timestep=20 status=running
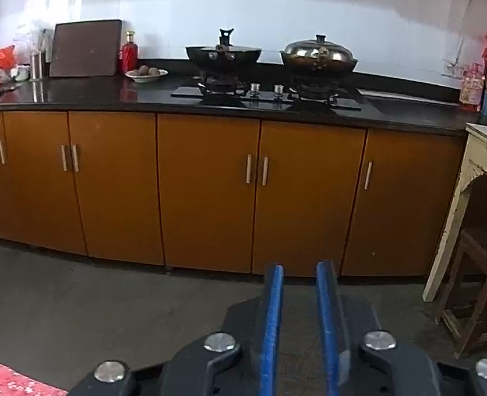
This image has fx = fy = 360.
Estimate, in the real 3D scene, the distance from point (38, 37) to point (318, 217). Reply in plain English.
Around 1.73 meters, point to point.
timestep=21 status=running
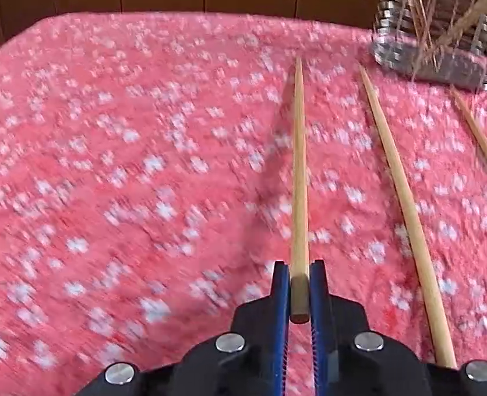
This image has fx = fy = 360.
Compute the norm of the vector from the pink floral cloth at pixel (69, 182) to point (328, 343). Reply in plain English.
The distance is about 0.17 meters.
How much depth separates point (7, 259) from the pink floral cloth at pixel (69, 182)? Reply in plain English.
0.04 meters behind.
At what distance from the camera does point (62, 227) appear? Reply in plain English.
Somewhere near 0.17 meters.
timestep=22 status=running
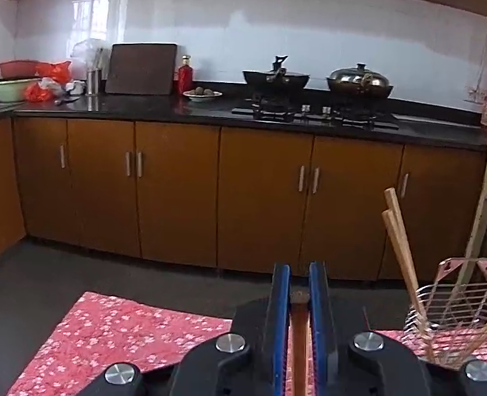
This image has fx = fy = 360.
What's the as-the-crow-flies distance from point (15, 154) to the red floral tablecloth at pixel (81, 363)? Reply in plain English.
roughly 1.64 meters
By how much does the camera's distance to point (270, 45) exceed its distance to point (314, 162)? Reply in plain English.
0.39 meters behind.
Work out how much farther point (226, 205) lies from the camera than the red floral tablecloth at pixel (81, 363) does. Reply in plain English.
Roughly 1.15 meters.
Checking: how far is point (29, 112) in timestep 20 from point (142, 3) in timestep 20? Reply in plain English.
Around 0.78 meters.
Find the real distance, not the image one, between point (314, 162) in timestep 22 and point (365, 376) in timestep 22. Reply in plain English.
1.40 meters
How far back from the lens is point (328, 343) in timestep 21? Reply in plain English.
About 0.07 meters from the camera.
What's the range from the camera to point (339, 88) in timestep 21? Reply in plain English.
It's about 0.28 meters away.
